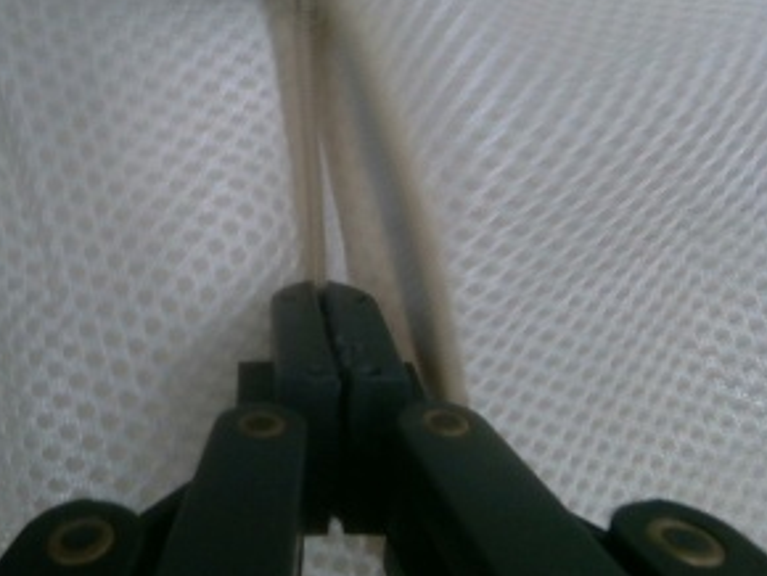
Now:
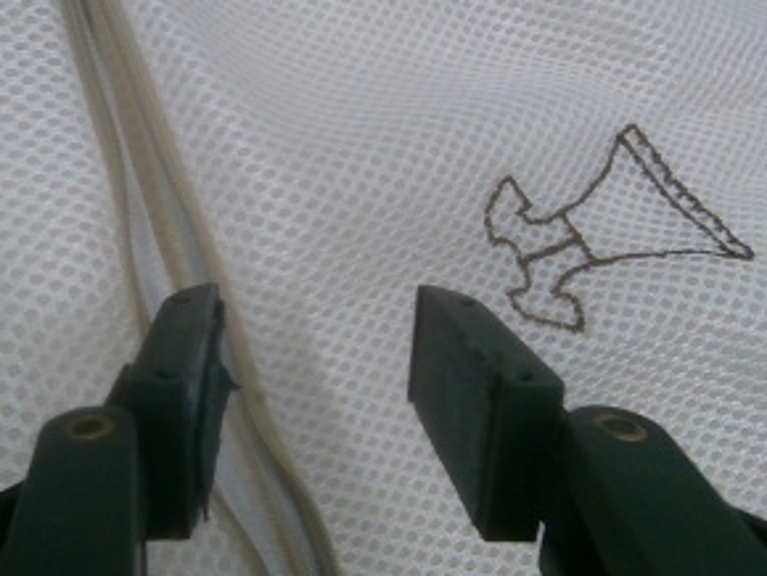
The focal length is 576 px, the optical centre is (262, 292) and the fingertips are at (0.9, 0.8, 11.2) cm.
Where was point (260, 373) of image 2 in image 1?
[466, 374]
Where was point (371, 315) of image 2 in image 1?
[612, 301]
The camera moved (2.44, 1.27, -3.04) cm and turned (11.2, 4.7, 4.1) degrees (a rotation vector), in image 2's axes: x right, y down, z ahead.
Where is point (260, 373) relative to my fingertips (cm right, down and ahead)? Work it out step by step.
Match in image 1: (466, 374)
Lens distortion: small
Without the rotation = (466, 374) rotated by (-11.2, -4.7, -4.1) degrees = (432, 476)
Disparity in x = 432 - 260 = 172 px
Pixels from centre = 432 - 262 = 170 px
Depth = (focal length * move right - pixels from centre * move ahead) / disparity = (576 * 2.44 - 170 * (-3.04)) / 172 = (1405.44 - (-516.8)) / 172 = 1922.24 / 172 = 11.2 cm
Right of the camera = (x - centre x) * depth / focal length = (260 - 262) * 11.2 / 576 = 0.0 cm
Down from the camera = (y - centre y) * depth / focal length = (373 - 292) * 11.2 / 576 = 1.6 cm
From the fingertips = (right, down, depth) - fingertips = (0.0, 1.6, 11.2) - (0.9, 0.8, 11.2) = (-0.9, 0.8, 0.0) cm
Would closing now pinch that exact spot? yes
